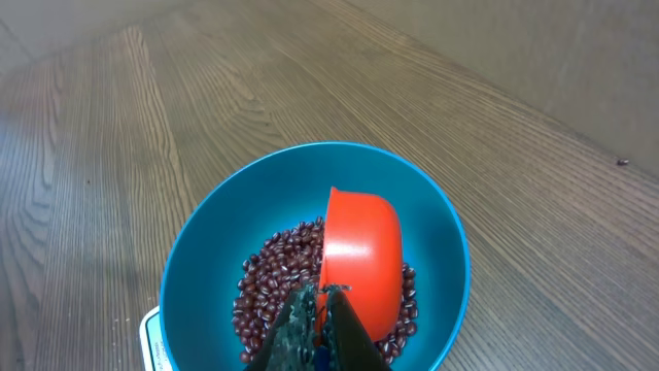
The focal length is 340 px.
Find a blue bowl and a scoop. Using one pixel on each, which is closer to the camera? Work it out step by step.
Blue bowl: pixel (273, 195), depth ≈ 25.0 cm
Scoop: pixel (362, 248), depth ≈ 12.5 cm
Comparison: 12.5 < 25.0
Closer to the camera: scoop
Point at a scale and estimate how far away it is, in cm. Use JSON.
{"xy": [154, 353], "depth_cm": 24.7}
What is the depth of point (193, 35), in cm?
65.6
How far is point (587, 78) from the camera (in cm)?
30.0
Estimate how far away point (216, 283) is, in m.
0.22
